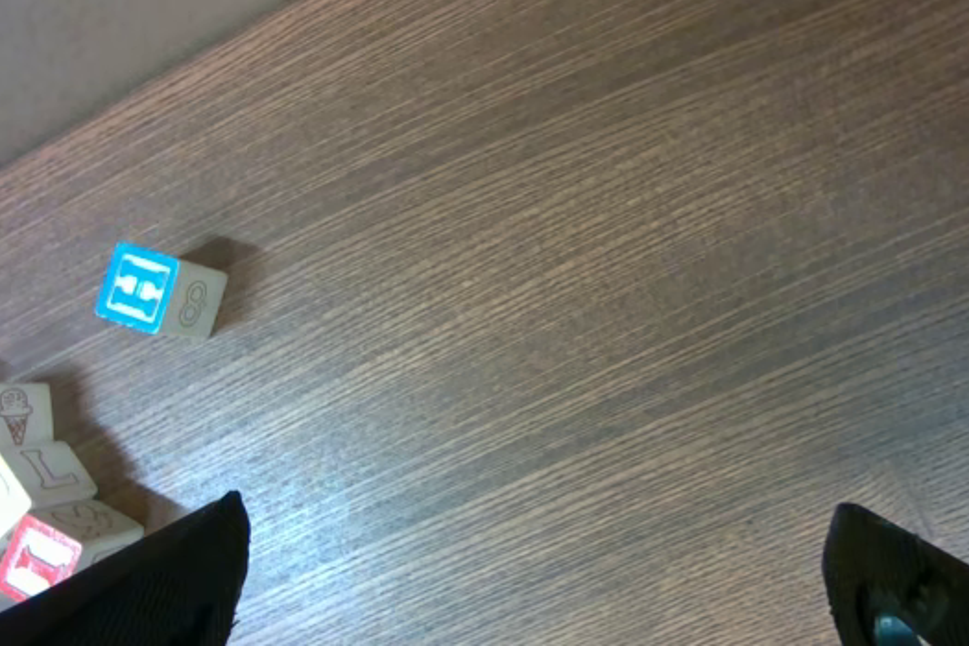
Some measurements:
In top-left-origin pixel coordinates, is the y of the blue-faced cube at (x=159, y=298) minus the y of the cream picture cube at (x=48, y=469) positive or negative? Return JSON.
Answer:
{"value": "negative"}
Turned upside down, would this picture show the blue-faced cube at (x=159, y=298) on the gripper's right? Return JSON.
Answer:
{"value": "yes"}
